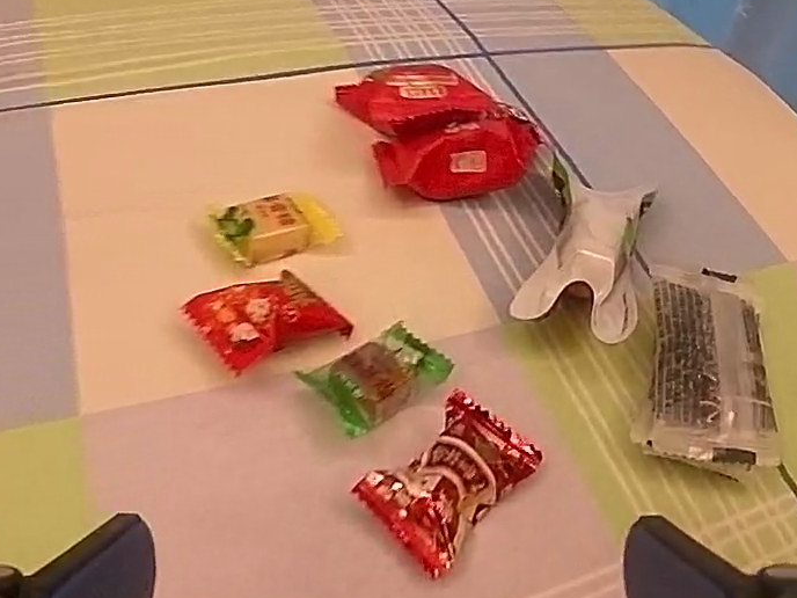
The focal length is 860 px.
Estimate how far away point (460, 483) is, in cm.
23.9
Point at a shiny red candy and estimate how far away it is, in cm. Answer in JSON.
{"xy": [450, 498], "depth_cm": 23.7}
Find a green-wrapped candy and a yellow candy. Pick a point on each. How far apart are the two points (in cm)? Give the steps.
Green-wrapped candy: pixel (374, 383), depth ≈ 26.1 cm
Yellow candy: pixel (275, 228), depth ≈ 30.6 cm
Gap in the image plane ≈ 6.3 cm
Depth gap = 30.6 - 26.1 = 4.5 cm
Total distance = √(gap in the image plane² + depth gap²) = √(6.3² + 4.5²) = 7.7 cm
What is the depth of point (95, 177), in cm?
33.0
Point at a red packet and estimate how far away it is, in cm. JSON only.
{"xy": [262, 320], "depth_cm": 26.9}
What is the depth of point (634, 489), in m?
0.263
